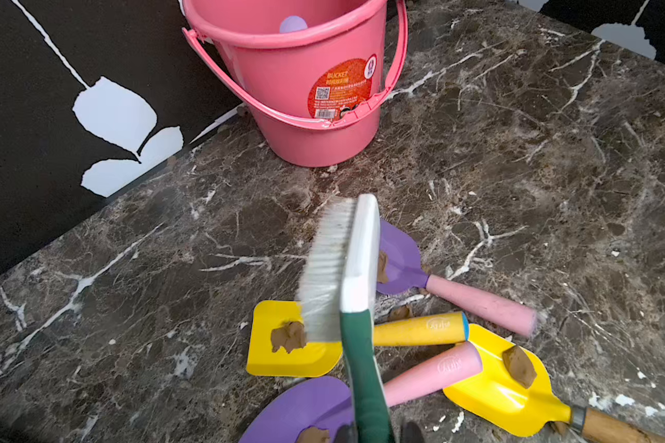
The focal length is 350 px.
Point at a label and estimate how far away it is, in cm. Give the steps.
Location: (342, 87)
Opposite edges: (308, 110), (375, 69)
Apparent size = √((375 - 308)² + (110 - 69)²) = 79 px
True size ≈ 8.0 cm
Depth = focal length × true size / apparent size = 350 × 8.0 / 79 = 35.4 cm
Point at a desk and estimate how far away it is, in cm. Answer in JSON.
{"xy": [635, 208], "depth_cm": 39.0}
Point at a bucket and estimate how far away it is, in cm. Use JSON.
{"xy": [291, 63], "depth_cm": 31.3}
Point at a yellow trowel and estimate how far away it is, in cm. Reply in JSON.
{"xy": [280, 366], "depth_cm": 32.0}
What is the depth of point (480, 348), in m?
0.32
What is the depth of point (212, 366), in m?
0.34
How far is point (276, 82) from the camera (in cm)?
33.1
